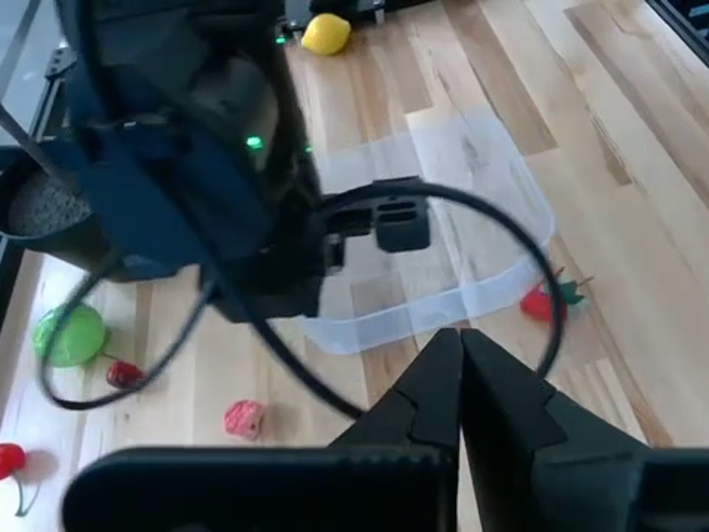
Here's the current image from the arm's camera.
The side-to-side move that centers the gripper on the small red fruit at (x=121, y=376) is twenty-four centimetres left.
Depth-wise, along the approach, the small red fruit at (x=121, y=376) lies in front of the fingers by twenty-two centimetres.
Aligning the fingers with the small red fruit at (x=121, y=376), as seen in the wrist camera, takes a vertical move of fourteen centimetres down.
